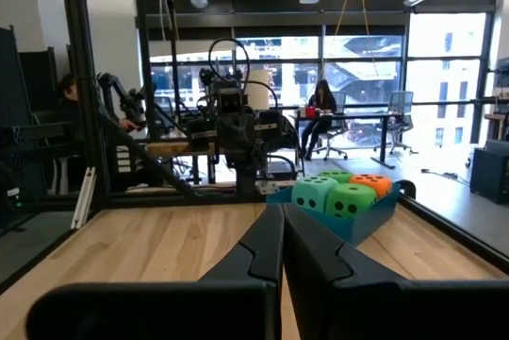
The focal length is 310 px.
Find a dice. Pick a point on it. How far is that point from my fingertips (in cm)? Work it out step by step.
Where the fingertips would meet: pixel (286, 221), depth ≈ 10.9 cm
Dice: pixel (312, 187), depth ≈ 61.5 cm
Forward = object depth - fingertip depth = 61.5 - 10.9 = 50.6 cm
Right of the fingertips ≈ 10.0 cm
Down from the fingertips ≈ 1.8 cm
Distance = √(forward² + right² + down²) = √(50.6² + 10.0² + 1.8²) = 51.6 cm
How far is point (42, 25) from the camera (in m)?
3.108
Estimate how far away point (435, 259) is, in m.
0.489
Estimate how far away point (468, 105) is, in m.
4.777
